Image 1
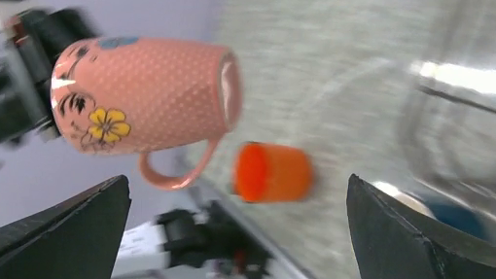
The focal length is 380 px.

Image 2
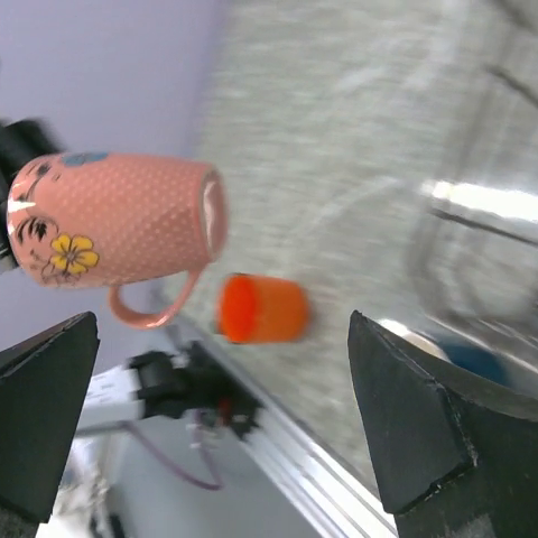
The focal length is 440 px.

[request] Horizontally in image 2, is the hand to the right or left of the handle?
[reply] Right
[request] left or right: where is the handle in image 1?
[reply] Left
